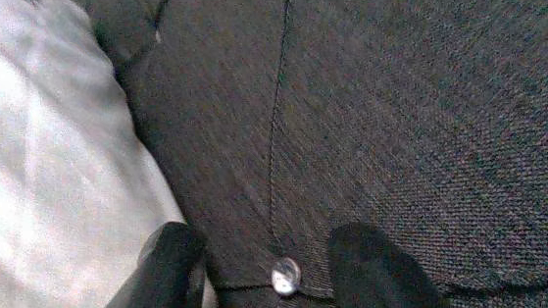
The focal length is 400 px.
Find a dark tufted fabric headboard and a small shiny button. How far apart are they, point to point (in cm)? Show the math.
Dark tufted fabric headboard: at (392, 107), depth ~ 13.5 cm
Small shiny button: at (284, 275), depth ~ 18.1 cm
Gap in the image plane ~ 7.1 cm
Depth gap = 18.1 - 13.5 = 4.6 cm
Straight-line distance = sqrt(gap in the image plane**2 + depth gap**2) = sqrt(7.1**2 + 4.6**2) = 8.5 cm
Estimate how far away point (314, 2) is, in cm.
16.9
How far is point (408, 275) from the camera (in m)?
0.072
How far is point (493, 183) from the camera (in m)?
0.109
